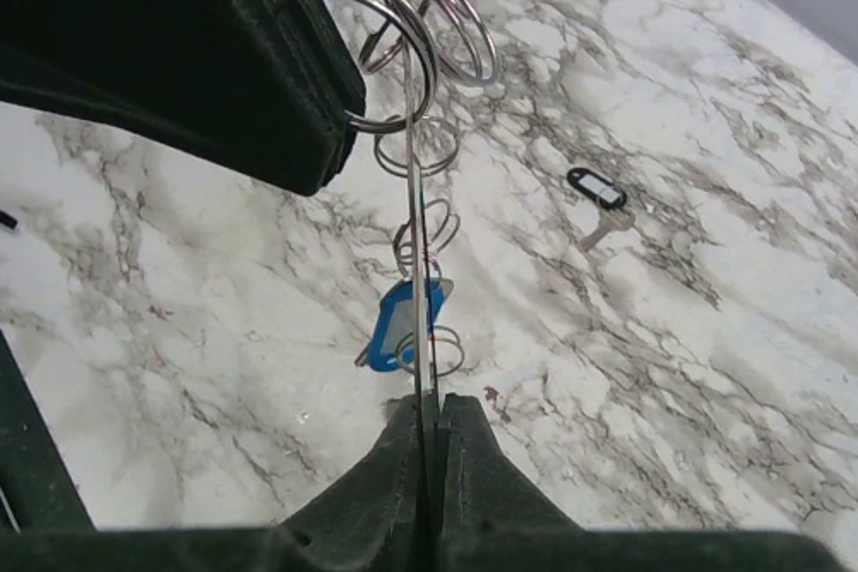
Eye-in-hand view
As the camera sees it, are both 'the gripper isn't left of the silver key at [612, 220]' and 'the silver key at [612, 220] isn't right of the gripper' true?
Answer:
No.
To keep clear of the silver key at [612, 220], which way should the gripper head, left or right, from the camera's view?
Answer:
Left.
